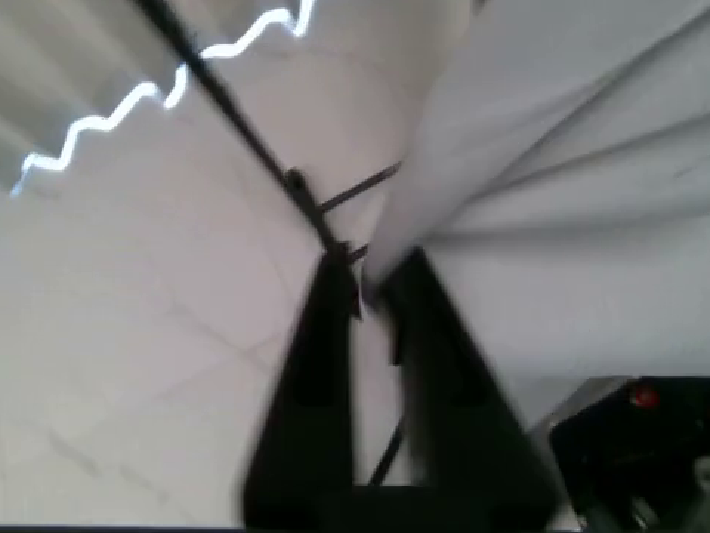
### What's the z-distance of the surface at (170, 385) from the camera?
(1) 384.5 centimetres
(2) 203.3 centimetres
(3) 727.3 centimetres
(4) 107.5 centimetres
(4) 107.5 centimetres

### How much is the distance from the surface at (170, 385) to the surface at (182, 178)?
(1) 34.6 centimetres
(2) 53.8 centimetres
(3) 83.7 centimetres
(2) 53.8 centimetres

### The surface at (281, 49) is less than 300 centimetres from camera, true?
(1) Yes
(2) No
(1) Yes

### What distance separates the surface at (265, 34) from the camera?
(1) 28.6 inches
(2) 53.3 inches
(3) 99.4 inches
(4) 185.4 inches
(2) 53.3 inches

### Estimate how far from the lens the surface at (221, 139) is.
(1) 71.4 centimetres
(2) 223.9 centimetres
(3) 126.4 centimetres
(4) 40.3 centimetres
(3) 126.4 centimetres

